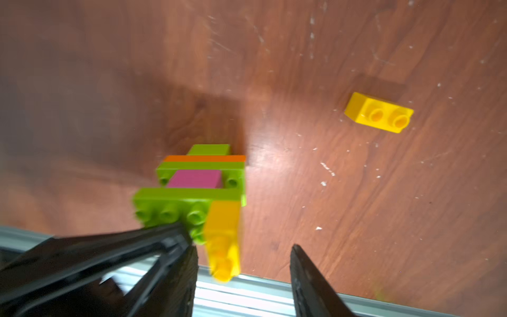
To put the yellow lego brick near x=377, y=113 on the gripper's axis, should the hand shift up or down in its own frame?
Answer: Up.
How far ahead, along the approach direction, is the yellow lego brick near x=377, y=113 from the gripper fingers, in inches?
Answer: 2.1 inches.
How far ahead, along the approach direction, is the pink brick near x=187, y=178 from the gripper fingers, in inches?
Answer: 1.2 inches.
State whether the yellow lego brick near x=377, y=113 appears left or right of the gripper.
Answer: Right.
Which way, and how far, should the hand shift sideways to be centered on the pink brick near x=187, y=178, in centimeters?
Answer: Left by 3.7 centimeters.
